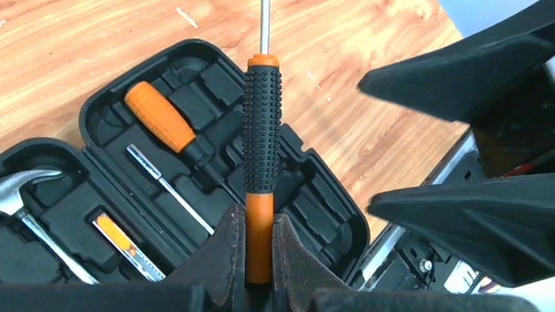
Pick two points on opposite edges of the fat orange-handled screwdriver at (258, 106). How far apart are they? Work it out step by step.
Actual span ≈ 1.2 cm
Edges: (244, 106), (281, 108)
Span in pixels = sqrt((281 - 244)^2 + (108 - 106)^2) = 37 px
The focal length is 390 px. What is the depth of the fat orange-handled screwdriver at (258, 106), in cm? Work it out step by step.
Distance from the camera = focal length * actual span / span in pixels = 390 * 1.2 / 37 = 12.6 cm
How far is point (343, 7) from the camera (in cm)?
47.9
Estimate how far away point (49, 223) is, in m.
0.26
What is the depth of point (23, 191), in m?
0.26
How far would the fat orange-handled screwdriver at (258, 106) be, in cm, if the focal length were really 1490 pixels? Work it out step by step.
Distance from the camera = focal length * actual span / span in pixels = 1490 * 1.2 / 37 = 48.3 cm
